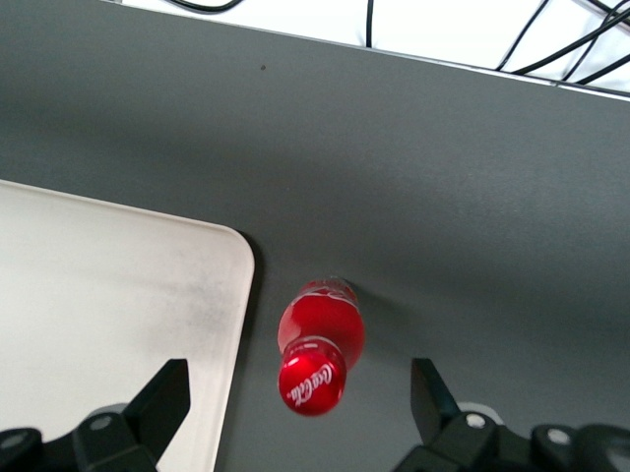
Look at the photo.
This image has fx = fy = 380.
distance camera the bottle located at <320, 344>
6.3 inches.

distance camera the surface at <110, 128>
13.3 inches.

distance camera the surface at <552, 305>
12.8 inches.

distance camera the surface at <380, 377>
12.9 inches.

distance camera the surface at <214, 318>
13.1 inches.

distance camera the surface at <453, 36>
13.1 inches.

